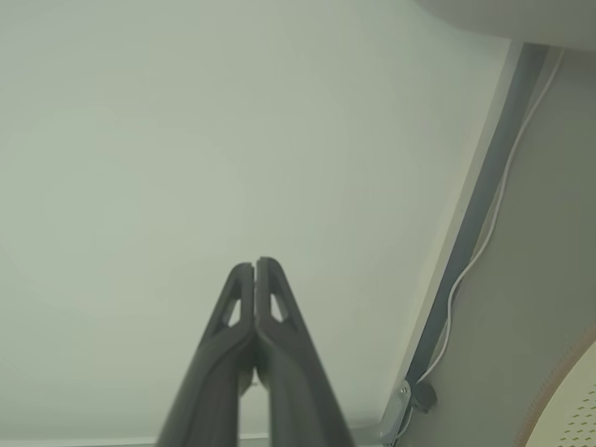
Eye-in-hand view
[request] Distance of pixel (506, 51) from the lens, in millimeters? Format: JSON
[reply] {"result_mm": 668}
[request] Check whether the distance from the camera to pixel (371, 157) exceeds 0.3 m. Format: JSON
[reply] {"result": true}
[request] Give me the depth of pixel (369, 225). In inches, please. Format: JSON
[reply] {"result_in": 30.7}
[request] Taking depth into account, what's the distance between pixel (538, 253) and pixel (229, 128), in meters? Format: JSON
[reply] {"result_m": 0.537}
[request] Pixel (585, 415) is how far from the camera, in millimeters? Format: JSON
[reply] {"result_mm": 471}
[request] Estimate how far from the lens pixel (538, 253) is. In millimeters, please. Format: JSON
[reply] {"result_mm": 685}
